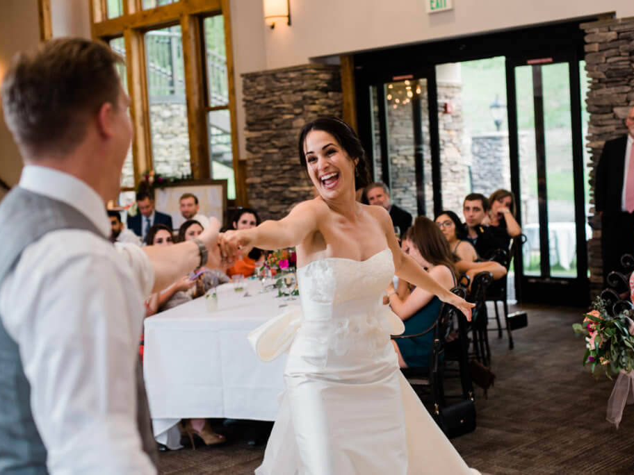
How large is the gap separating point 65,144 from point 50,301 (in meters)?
0.26

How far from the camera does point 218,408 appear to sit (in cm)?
424

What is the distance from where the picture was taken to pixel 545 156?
8153 mm

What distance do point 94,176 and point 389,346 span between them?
1803mm

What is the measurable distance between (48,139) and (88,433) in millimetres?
441

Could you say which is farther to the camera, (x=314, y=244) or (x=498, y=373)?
(x=498, y=373)

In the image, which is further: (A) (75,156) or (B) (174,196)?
(B) (174,196)

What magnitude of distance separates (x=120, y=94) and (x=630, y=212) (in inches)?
256

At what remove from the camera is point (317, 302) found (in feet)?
8.59

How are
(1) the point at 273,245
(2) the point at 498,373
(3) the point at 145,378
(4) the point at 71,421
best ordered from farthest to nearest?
(2) the point at 498,373
(3) the point at 145,378
(1) the point at 273,245
(4) the point at 71,421

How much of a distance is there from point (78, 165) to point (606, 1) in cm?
687

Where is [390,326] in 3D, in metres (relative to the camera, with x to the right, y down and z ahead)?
(0.28, 0.34, 2.81)

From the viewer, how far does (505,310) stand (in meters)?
6.64

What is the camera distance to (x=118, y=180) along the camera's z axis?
1.27 meters

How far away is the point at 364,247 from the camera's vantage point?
2.69 metres

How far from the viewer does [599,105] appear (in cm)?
705

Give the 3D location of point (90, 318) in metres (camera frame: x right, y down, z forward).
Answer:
(-0.30, 0.11, 0.99)

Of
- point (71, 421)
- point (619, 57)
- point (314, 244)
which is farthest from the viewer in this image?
point (619, 57)

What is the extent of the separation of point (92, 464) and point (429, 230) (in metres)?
3.68

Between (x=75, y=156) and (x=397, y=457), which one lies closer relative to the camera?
(x=75, y=156)

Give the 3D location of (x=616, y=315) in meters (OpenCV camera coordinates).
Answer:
(1.41, 0.37, 3.47)

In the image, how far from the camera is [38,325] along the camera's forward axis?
100cm

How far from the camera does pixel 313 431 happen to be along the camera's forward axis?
8.27ft
